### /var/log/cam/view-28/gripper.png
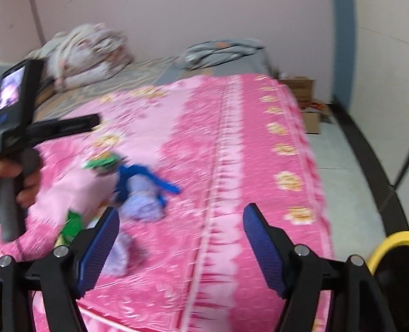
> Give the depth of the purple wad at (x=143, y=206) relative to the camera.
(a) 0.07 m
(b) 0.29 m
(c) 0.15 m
b
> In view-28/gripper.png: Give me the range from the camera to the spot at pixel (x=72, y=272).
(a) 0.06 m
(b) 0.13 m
a
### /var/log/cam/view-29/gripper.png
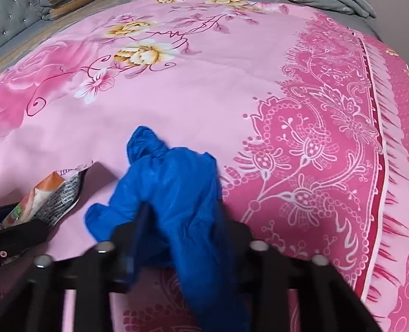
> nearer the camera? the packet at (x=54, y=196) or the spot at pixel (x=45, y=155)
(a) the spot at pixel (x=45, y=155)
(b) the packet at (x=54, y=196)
b
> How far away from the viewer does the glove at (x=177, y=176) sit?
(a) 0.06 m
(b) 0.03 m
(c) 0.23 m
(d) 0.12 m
d
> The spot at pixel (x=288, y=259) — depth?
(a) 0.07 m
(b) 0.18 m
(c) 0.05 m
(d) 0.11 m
a
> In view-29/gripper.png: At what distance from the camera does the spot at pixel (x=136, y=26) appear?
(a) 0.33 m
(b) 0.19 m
a
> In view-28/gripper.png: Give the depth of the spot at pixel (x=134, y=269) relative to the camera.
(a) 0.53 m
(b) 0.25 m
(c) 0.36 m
b
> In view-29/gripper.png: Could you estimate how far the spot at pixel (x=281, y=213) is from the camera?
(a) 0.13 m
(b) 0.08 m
a
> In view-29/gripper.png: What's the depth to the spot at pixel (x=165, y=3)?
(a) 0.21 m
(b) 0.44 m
b
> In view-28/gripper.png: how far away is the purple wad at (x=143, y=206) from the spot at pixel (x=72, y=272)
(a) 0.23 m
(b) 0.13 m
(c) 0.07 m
a
